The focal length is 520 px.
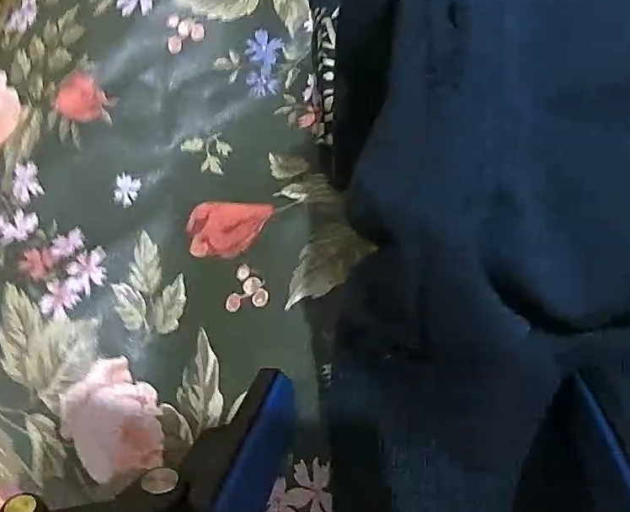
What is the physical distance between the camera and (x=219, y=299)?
0.506 ft

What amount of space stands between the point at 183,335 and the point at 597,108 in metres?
0.13

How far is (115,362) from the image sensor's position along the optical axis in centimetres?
14.9

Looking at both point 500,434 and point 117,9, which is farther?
point 117,9

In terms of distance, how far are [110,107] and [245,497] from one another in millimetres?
149

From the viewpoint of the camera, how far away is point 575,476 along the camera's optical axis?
9.8 cm

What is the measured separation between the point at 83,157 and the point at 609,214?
0.553 ft

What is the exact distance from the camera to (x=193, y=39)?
18.4 centimetres

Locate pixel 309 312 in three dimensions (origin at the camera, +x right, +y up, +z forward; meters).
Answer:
(-0.002, -0.016, 0.148)

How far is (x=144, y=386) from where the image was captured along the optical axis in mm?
147

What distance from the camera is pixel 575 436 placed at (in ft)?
0.30

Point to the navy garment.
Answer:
[618,178]

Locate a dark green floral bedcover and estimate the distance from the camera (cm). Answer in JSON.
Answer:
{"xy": [113, 144], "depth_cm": 17.5}

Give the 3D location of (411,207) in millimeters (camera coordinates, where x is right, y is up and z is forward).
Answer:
(18, 9, 98)

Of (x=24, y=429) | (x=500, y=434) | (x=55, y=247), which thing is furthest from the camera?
(x=55, y=247)

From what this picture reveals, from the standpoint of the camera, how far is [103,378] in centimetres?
14.7

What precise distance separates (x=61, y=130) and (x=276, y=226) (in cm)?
9.4

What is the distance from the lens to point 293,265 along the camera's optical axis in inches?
6.09

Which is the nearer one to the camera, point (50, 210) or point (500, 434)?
point (500, 434)
